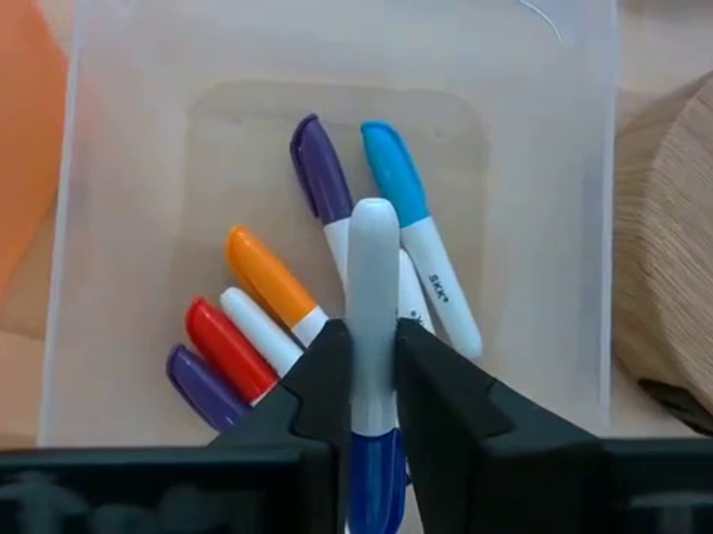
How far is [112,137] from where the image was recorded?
17.2cm

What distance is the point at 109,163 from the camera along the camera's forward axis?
6.74 inches

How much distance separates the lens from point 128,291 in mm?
169

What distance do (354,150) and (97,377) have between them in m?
0.123

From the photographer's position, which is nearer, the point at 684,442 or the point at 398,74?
the point at 684,442

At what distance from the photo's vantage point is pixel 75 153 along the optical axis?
0.560 ft

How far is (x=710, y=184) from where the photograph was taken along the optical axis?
0.153m

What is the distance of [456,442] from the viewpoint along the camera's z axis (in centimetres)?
7.1

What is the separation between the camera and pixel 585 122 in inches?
7.21

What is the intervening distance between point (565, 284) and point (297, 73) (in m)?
0.125

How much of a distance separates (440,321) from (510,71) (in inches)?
3.83

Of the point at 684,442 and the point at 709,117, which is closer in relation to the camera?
the point at 684,442

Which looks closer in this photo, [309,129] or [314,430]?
[314,430]

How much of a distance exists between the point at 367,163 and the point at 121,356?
112 millimetres

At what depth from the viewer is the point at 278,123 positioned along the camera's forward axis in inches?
6.94

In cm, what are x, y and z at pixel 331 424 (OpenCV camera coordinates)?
(-0.3, 2.1, 6.5)

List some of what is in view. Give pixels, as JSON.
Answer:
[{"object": "clear bin", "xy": [560, 223]}]

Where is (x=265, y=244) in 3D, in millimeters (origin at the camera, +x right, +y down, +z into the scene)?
(-33, -8, 173)
